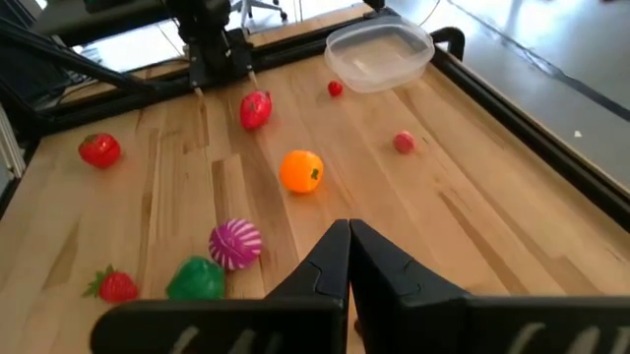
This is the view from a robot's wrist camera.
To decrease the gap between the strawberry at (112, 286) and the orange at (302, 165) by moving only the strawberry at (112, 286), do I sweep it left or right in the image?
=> Right
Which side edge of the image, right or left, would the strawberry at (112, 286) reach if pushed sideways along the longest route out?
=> Right
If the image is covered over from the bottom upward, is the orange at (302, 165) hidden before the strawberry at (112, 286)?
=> No
